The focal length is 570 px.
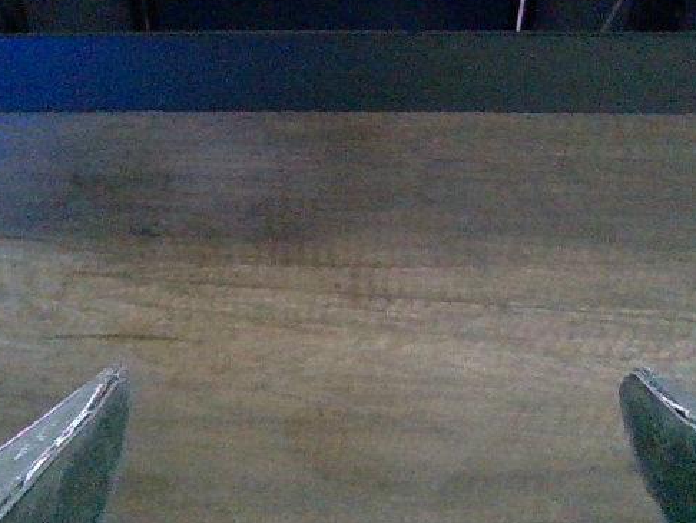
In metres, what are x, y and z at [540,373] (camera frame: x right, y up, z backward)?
(0.092, -0.054, -0.278)

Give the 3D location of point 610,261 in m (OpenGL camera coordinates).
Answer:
(0.115, 0.000, -0.253)

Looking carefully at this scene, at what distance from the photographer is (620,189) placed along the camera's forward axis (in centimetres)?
23.9

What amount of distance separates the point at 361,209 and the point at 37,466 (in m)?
0.188

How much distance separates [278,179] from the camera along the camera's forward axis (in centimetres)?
24.3

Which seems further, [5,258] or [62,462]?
[5,258]

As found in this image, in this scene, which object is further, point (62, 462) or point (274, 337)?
point (274, 337)

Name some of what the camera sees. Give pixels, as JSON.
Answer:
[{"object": "low shelf rail", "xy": [325, 70]}]

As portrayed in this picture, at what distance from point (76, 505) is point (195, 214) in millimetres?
180

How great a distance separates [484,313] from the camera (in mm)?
265

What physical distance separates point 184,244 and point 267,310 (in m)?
0.049

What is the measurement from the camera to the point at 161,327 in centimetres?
27.3

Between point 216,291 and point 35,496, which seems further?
point 216,291

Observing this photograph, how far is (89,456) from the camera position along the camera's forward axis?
0.083 meters

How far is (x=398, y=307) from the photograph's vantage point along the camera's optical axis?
26.6cm

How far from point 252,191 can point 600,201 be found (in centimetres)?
14.7

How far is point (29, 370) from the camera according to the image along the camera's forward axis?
0.284 meters

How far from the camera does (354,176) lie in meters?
0.241
